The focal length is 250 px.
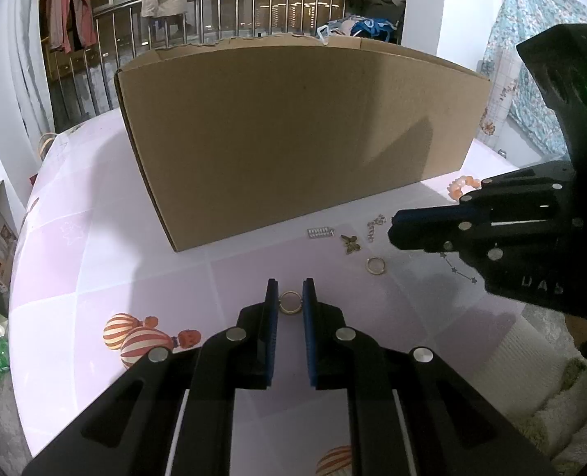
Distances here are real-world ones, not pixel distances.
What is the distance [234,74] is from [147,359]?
0.369 ft

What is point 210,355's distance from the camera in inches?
2.66

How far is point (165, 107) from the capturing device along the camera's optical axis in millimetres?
87

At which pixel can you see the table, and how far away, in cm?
(84, 251), 14.6 cm

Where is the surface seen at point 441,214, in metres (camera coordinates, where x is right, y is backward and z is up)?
(0.080, -0.120, 0.012)

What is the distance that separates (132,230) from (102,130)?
31.2 cm

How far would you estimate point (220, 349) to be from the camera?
7.1cm

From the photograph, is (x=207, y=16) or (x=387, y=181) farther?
(x=207, y=16)

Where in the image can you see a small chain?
(374, 223)

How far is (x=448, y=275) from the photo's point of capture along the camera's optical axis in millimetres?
148

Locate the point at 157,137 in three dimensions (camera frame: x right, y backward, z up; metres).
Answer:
(-0.062, -0.096, 0.045)

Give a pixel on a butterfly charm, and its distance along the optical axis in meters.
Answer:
(350, 244), 0.164 meters

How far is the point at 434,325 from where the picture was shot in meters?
0.124

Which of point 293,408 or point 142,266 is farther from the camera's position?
point 142,266

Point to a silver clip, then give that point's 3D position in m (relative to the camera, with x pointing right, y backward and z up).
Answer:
(320, 233), at (0.018, -0.170, 0.003)

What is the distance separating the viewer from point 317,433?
0.288 ft

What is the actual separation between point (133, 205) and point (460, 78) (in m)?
0.288

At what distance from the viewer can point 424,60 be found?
217 millimetres

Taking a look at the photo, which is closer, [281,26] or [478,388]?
[478,388]

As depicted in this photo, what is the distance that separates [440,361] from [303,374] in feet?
0.220

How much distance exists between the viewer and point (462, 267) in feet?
0.500

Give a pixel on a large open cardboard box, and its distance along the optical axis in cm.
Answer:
(298, 137), 12.7 cm

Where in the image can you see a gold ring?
(290, 302)
